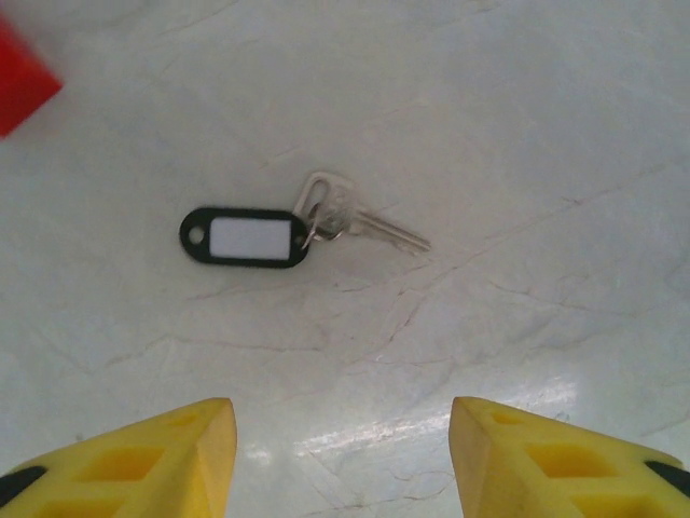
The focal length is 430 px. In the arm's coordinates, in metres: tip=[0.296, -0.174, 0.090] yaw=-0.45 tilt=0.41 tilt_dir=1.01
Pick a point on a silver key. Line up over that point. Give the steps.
Silver key: at (361, 223)
Where the gripper would land: (332, 342)
Offset right in the picture ≈ 0.011 m
Offset up in the picture ≈ 0.046 m
Picture right, in the arm's axes = (cos(yaw), sin(yaw)) = (cos(-0.45), sin(-0.45)) = (0.900, -0.435)
Picture up, in the arm's axes = (-sin(yaw), cos(yaw)) = (0.435, 0.900)
Move = offset right × picture right + offset up × picture up = 0.011 × (0.900, -0.435) + 0.046 × (0.435, 0.900) = (0.030, 0.037) m
New position = tip + move = (0.296, -0.174) + (0.030, 0.037) = (0.326, -0.137) m
Distance to move = √(0.030² + 0.037²) = 0.048 m
Already lined up (within 0.02 m)? 0.048 ≥ 0.02, so no
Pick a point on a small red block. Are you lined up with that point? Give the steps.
Small red block: at (22, 76)
Where the gripper would land: (332, 342)
Offset right in the picture ≈ -0.102 m
Offset up in the picture ≈ 0.095 m
Picture right, in the arm's axes = (cos(yaw), sin(yaw)) = (cos(-0.45), sin(-0.45)) = (0.900, -0.435)
Picture up, in the arm's axes = (-sin(yaw), cos(yaw)) = (0.435, 0.900)
Move = offset right × picture right + offset up × picture up = -0.102 × (0.900, -0.435) + 0.095 × (0.435, 0.900) = (-0.050, 0.130) m
New position = tip + move = (0.296, -0.174) + (-0.050, 0.130) = (0.246, -0.044) m
Distance to move = √((-0.050)² + 0.130²) = 0.139 m
Lined up (within 0.02 m)? 0.139 ≥ 0.02, so no
